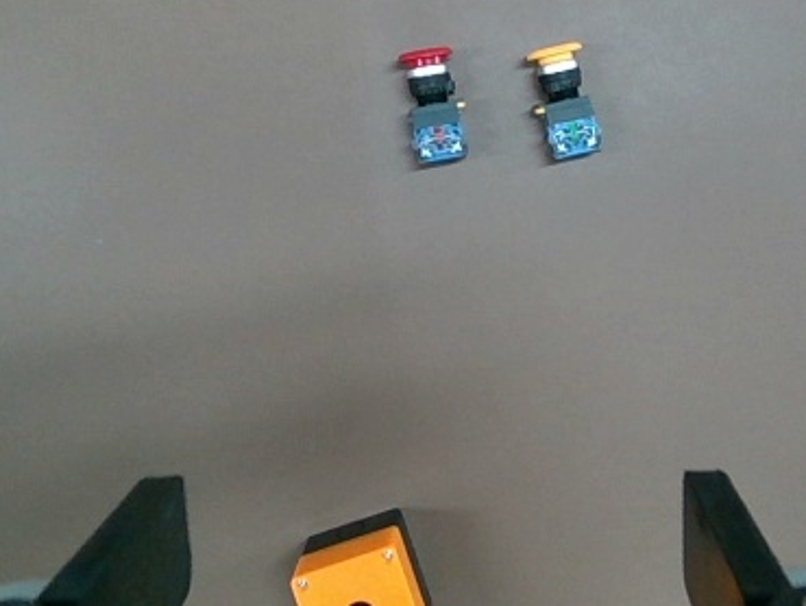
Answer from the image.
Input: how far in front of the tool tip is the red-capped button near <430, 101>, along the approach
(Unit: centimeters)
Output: Estimated 43.1 cm.
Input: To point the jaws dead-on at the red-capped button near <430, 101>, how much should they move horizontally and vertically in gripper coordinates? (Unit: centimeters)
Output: Go 2.7 cm left and 6.6 cm up.
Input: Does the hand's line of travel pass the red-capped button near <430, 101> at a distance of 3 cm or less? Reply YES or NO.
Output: NO.
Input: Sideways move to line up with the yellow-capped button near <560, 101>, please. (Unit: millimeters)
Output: Roughly 62 mm right.
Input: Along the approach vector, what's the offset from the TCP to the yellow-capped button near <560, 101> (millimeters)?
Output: Something like 422 mm.
